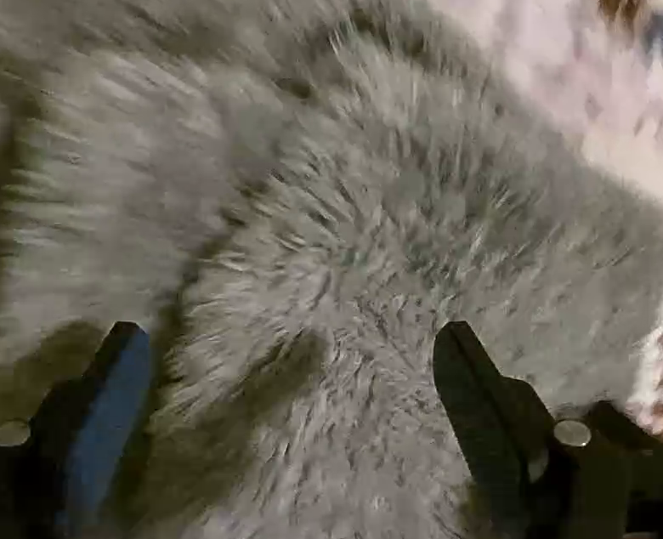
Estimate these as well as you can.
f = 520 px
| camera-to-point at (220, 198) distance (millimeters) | 164 |
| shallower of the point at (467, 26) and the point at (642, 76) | point at (467, 26) |
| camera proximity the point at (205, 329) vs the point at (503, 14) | point at (205, 329) |
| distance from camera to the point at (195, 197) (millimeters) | 161 |
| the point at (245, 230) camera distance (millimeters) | 167 |
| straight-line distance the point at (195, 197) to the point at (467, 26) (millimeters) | 164 |
